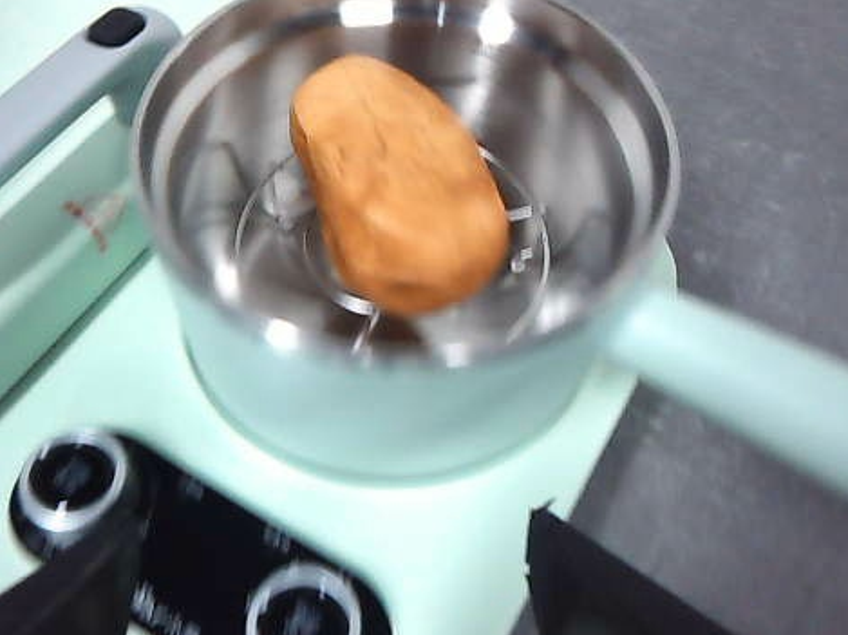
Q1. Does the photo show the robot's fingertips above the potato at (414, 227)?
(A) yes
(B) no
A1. (B) no

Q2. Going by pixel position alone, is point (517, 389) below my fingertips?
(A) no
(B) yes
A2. (A) no

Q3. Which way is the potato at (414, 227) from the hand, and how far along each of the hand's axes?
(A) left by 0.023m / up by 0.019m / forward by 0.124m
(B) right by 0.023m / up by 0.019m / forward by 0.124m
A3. (B) right by 0.023m / up by 0.019m / forward by 0.124m

